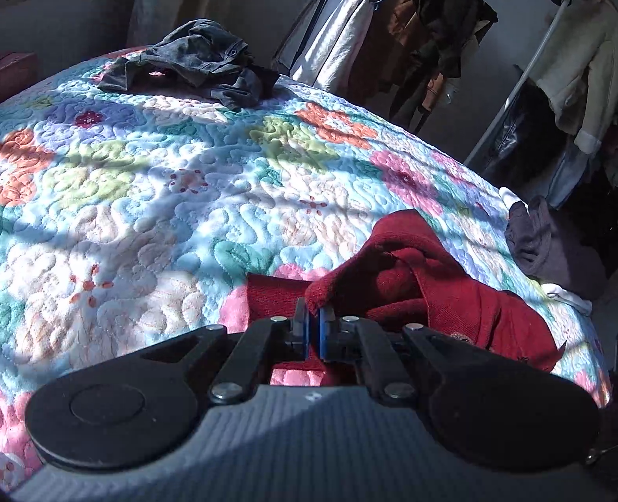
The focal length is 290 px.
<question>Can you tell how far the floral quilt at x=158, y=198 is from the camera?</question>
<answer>27.0 cm</answer>
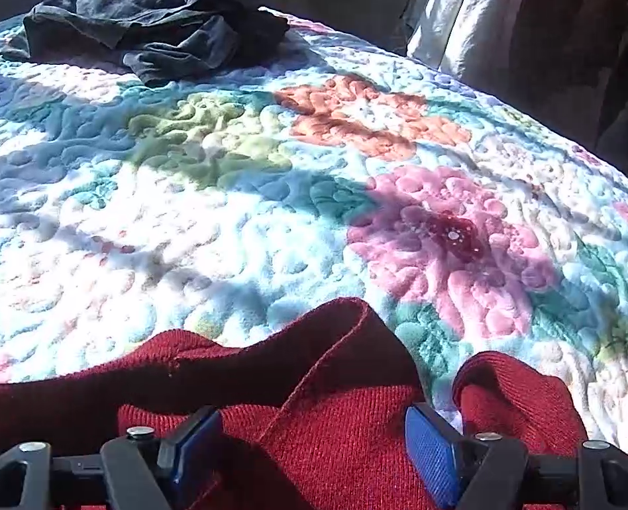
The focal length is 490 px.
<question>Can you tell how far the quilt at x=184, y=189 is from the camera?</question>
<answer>34.0 cm</answer>
